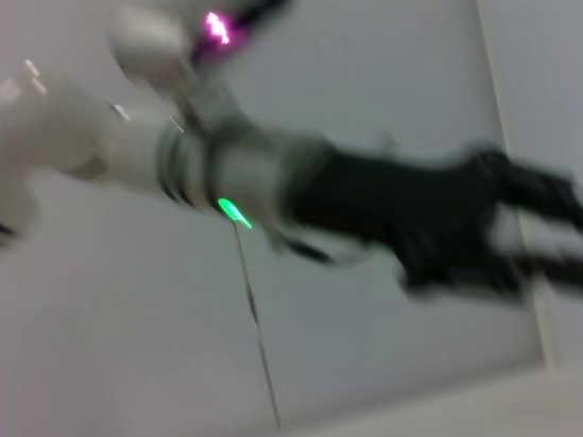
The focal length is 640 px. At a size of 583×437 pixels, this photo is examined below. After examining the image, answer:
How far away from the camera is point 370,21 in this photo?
81.8 cm

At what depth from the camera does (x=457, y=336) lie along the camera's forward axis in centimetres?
85.2

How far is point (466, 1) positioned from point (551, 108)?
201 mm

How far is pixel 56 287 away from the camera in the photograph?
77.7 cm

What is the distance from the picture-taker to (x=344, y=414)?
765 millimetres

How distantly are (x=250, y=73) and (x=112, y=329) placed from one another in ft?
1.163

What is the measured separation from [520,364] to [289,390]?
31.2cm

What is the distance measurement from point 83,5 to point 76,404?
18.63 inches

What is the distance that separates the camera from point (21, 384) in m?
0.773

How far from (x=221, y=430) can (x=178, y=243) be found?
239 mm

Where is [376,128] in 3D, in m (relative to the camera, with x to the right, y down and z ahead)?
(0.109, -0.115, 0.824)

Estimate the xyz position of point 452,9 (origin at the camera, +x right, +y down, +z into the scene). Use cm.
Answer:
(20.8, -27.0, 83.3)

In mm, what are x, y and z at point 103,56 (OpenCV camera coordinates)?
(-220, -190, 775)

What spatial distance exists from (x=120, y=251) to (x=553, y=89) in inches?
21.18

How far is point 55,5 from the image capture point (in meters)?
0.767

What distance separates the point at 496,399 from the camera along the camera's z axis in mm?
710

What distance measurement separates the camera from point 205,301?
0.805 meters

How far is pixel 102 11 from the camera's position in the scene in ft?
2.541
